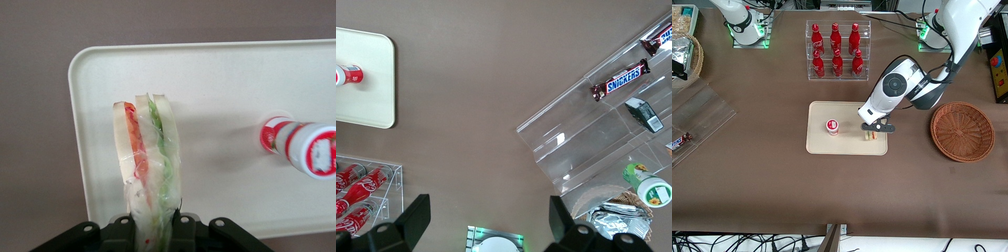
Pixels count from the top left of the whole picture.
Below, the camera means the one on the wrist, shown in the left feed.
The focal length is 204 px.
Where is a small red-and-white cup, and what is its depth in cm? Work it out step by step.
Location: (299, 148)
Edges: (295, 167), (303, 123)
Size in the image = √((303 − 295)² + (167 − 123)²) = 45 px
Actual size ≈ 4.6 cm
Depth = focal length × actual size / size in the image = 204 × 4.6 / 45 = 20.9 cm
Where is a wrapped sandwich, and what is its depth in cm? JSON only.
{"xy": [146, 158], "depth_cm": 13.0}
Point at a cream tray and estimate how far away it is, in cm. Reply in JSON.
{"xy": [220, 79], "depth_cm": 24.9}
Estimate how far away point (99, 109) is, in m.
0.244
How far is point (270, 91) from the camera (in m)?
0.258
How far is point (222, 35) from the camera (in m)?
0.242
